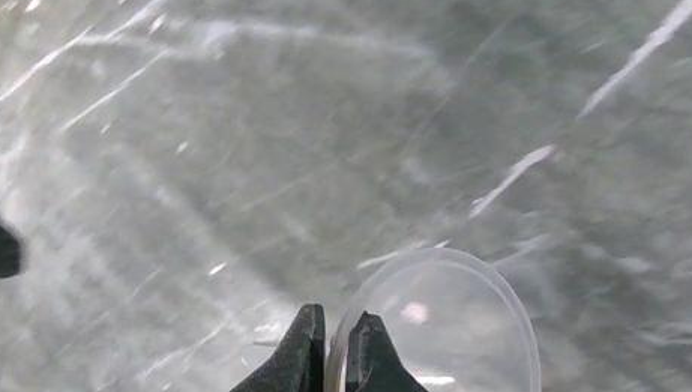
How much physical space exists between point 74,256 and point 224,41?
10.5 cm

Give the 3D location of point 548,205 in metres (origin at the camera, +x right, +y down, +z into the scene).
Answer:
(0.059, 0.003, 0.187)

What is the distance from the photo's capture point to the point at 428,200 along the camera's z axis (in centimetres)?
20.2

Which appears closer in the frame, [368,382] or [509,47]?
[368,382]

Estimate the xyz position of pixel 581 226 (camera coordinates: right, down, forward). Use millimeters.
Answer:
(67, 9, 182)

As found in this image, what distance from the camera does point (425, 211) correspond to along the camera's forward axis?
202mm

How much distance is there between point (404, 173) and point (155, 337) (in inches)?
4.49

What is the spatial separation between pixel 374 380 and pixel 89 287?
7.66 inches

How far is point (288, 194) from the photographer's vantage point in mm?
223

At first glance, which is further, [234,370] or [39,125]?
[39,125]

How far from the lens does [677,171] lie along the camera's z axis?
0.567 ft

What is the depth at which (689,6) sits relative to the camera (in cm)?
17.5

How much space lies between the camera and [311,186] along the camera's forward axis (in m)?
0.220

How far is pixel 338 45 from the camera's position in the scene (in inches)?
8.63

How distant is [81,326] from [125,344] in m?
0.023

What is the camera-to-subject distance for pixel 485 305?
19.2cm

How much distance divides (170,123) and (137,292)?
65 mm

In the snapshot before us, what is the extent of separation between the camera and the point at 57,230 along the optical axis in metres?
0.267

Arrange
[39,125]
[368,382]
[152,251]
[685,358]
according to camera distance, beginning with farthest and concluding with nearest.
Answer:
1. [39,125]
2. [152,251]
3. [685,358]
4. [368,382]

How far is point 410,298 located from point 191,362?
0.290 feet

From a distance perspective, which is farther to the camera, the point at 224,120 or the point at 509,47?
the point at 224,120

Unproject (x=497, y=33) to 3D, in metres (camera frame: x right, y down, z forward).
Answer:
(0.045, -0.048, 0.197)

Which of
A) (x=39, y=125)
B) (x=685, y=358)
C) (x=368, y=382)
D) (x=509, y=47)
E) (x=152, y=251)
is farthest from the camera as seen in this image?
(x=39, y=125)
